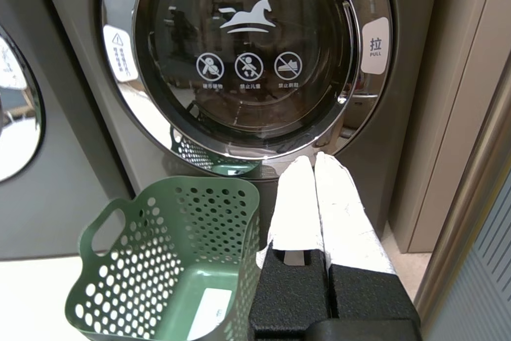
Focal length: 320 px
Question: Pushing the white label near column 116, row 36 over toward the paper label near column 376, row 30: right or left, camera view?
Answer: right

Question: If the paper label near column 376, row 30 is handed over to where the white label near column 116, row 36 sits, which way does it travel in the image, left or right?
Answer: left

